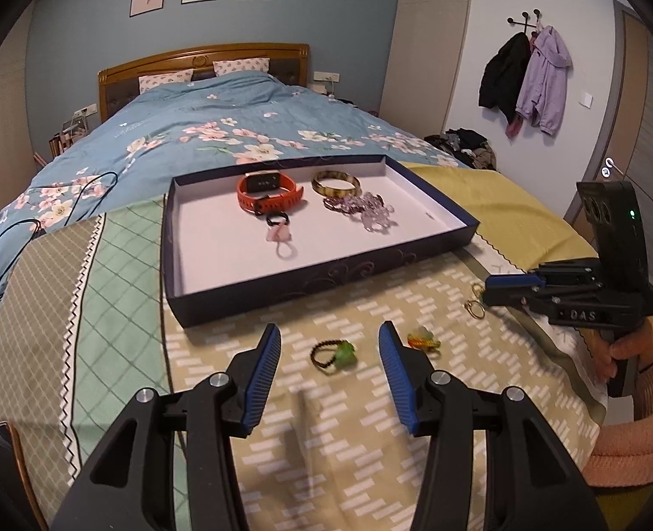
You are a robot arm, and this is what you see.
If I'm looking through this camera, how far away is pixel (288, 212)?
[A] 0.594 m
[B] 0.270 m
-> B
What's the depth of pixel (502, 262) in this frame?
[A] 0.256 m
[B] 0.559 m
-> A
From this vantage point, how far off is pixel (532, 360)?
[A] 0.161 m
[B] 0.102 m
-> A
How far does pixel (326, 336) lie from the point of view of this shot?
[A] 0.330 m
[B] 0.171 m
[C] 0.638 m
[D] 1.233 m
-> B
